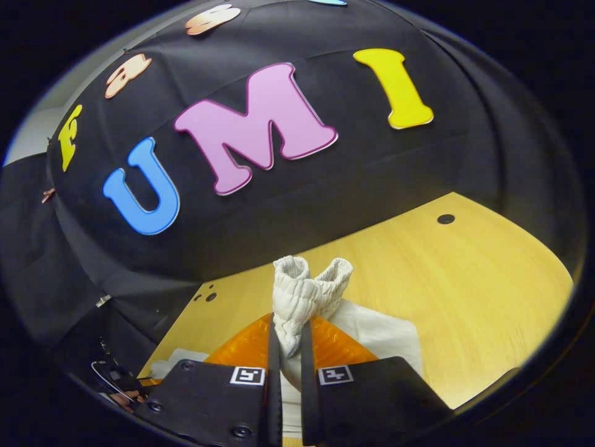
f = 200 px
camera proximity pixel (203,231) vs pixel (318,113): pixel (318,113)
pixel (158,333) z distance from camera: 0.625 meters
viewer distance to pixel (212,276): 0.716 meters
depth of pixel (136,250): 0.600 meters
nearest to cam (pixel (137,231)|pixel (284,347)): pixel (284,347)
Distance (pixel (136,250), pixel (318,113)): 0.848 meters
